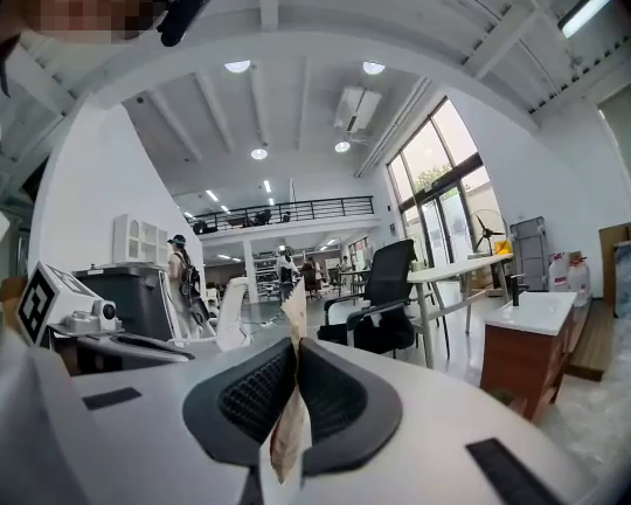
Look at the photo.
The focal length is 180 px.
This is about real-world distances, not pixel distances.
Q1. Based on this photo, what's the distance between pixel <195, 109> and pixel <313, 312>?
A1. 6.29 m

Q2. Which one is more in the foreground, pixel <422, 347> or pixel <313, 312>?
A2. pixel <422, 347>

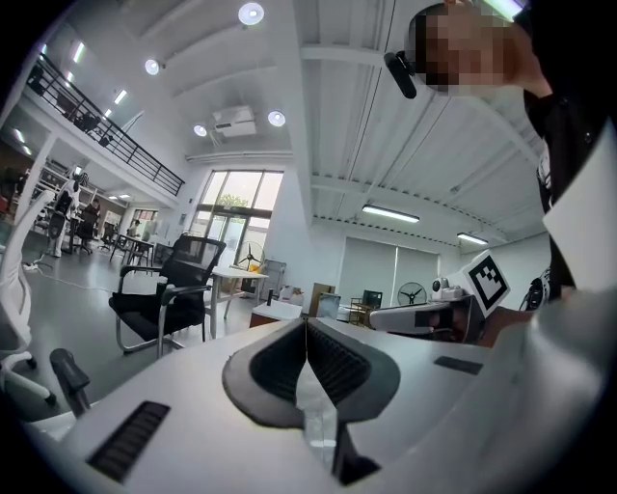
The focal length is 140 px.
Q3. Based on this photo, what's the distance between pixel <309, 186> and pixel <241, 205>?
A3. 3.38 m

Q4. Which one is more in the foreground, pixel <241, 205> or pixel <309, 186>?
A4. pixel <309, 186>

